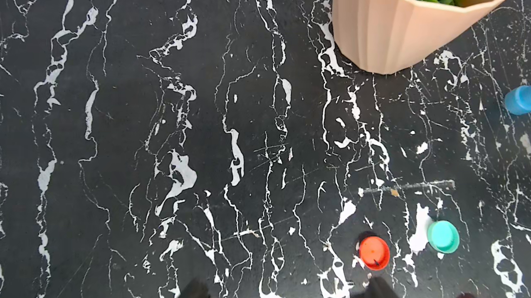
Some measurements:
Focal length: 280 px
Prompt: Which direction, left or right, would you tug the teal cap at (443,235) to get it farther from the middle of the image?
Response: Right

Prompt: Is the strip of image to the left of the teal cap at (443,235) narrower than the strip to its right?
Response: No

